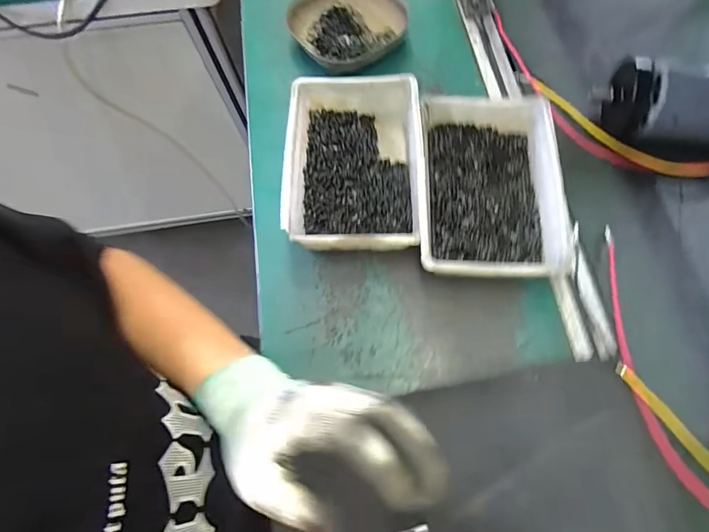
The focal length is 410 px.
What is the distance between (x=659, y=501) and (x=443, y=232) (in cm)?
30.4

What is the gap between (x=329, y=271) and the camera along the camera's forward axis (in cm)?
42.9

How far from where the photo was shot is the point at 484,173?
439 millimetres

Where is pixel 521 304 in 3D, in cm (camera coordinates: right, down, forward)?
(16.7, 3.8, 39.0)

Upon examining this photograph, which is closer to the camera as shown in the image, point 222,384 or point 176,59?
point 222,384

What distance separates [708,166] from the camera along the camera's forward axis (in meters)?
0.407

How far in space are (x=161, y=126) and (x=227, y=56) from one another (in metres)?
0.184

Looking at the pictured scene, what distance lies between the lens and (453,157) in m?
0.441

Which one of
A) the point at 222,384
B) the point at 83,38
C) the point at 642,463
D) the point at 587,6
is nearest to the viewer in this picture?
the point at 222,384

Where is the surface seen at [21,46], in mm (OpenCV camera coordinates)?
(-486, -324, 664)

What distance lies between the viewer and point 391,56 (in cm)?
54.0

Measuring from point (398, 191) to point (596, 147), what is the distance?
24.2cm

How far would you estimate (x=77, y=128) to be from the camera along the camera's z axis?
0.808 meters

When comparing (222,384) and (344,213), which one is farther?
(344,213)

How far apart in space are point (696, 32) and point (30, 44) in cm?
96.6

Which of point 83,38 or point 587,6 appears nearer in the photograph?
point 587,6

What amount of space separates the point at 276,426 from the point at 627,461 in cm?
31.6

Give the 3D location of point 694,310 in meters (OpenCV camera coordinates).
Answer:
(0.349, 0.046, 0.381)

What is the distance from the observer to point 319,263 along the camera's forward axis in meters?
0.432

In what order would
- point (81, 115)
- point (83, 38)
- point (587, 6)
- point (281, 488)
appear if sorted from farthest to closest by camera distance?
1. point (81, 115)
2. point (83, 38)
3. point (587, 6)
4. point (281, 488)

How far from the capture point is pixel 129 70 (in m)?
0.710

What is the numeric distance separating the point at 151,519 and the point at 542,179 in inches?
17.25

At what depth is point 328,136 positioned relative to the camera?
47.7 cm
